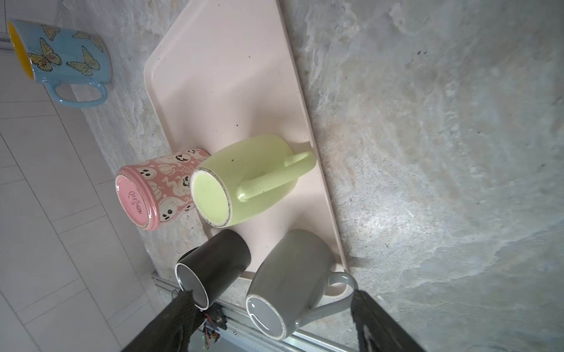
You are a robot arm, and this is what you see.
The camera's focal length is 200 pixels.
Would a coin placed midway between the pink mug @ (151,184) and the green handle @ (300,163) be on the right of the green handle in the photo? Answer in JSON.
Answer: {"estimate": "no"}
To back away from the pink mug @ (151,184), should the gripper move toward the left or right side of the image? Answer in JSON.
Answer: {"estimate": "right"}
